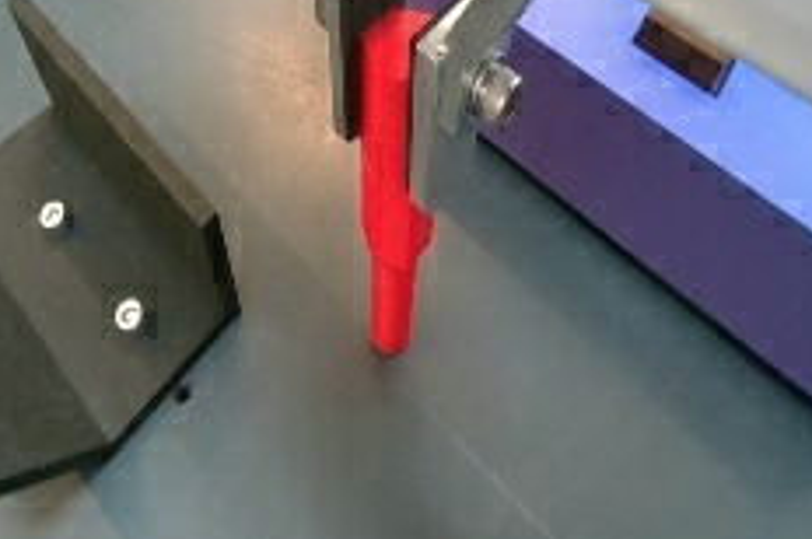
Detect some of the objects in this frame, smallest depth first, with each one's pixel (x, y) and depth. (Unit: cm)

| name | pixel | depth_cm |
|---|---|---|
| silver screw | [495, 92] | 11.4 |
| brown rectangular block | [701, 61] | 19.0 |
| silver screw | [131, 316] | 19.4 |
| silver screw | [54, 218] | 21.1 |

